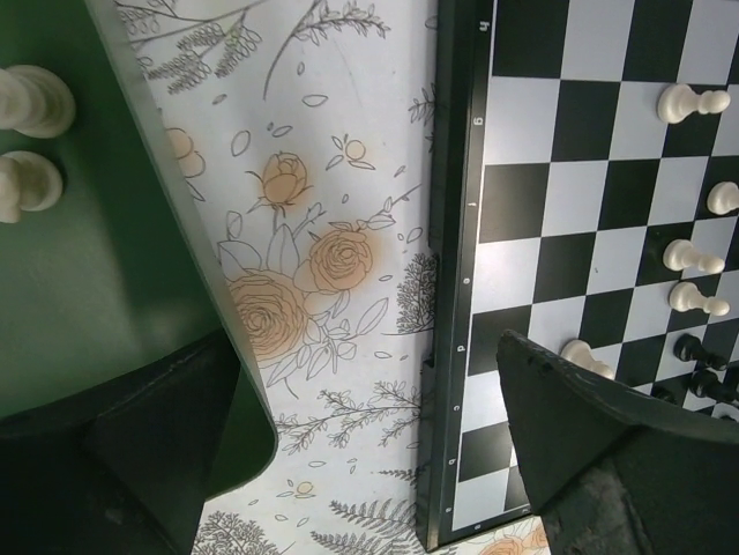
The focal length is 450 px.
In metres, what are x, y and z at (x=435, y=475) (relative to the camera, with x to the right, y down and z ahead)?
(0.032, 0.097, 0.224)

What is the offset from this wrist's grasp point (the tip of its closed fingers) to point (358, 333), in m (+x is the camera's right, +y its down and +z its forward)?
(-0.004, 0.004, 0.051)

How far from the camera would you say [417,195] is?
0.617 feet

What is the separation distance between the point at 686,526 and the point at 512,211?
14.0cm

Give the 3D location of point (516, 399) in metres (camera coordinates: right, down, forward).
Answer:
(0.042, 0.034, 0.129)

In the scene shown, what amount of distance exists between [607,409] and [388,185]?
0.405 ft

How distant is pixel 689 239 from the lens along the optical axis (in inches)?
9.05

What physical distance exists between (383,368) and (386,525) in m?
0.10

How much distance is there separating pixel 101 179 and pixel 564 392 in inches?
5.85

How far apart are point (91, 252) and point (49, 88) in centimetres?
5.1

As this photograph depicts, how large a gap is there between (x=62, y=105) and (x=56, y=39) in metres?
0.02

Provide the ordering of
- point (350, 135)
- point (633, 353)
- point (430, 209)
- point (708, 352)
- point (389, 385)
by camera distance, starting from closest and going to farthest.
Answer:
1. point (350, 135)
2. point (430, 209)
3. point (389, 385)
4. point (633, 353)
5. point (708, 352)

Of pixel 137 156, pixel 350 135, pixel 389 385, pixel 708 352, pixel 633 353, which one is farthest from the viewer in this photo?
pixel 708 352

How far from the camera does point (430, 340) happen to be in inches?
8.44

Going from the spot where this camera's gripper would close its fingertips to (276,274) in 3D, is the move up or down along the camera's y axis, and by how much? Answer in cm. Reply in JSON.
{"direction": "up", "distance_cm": 2.2}

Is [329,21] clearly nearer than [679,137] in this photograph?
Yes

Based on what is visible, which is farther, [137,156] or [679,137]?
[679,137]

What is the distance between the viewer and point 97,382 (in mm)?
166

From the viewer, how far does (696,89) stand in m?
0.20

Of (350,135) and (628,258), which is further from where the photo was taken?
(628,258)

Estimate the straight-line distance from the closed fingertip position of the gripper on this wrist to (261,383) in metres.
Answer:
0.05

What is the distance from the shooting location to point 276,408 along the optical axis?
0.650 ft

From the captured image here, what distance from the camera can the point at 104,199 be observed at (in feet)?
0.48

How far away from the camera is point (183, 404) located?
0.11 m

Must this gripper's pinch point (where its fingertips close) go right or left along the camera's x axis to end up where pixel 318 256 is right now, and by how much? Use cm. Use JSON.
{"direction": "left", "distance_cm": 1.9}

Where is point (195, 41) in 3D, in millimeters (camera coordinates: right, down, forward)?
(-57, -77, 144)

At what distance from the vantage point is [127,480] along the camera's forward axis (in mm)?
82
